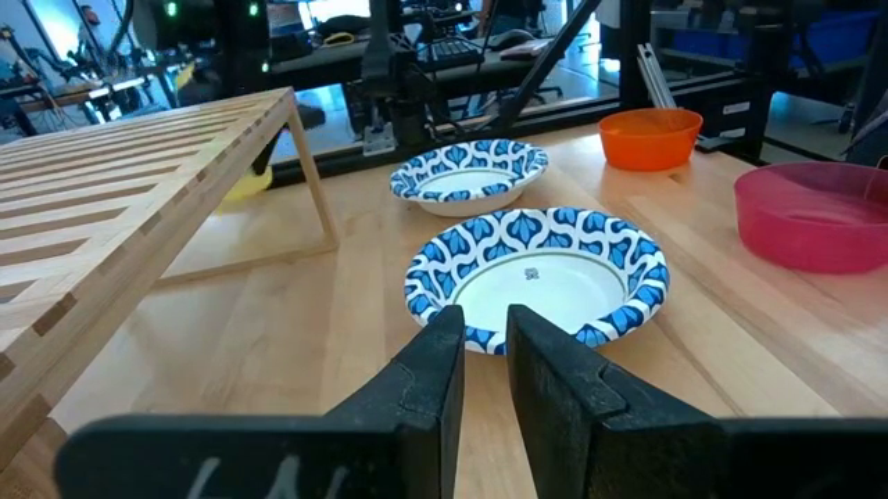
The blue-patterned dish at (562,261) sits on which side of the fingers, left or right?

The side of the gripper that the blue-patterned dish at (562,261) is on is the right.

If the hand keeps moving straight where it points, how far until the fingertips are level with the blue-patterned dish at (562,261), in inches?

In the gripper's forward direction, the gap from the tips to the blue-patterned dish at (562,261) measures 10.1 inches.

